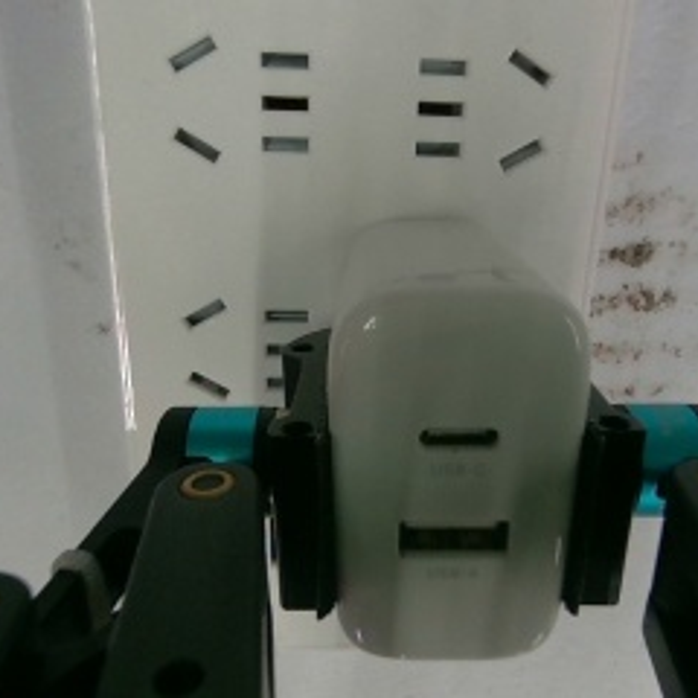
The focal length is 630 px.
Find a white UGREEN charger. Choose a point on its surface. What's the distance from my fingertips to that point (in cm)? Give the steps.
Where the fingertips would meet: pixel (412, 385), depth ≈ 11.2 cm
White UGREEN charger: pixel (460, 347), depth ≈ 7.1 cm
Ahead = object depth - fingertip depth = 7.1 - 11.2 = -4.1 cm
Right of the fingertips ≈ 0.2 cm
Down from the fingertips ≈ -0.7 cm
Straight-line distance = √(ahead² + right² + down²) = √((-4.1)² + 0.2² + (-0.7)²) = 4.2 cm
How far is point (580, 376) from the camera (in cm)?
7.3
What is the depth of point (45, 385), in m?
0.145
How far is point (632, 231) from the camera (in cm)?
14.3
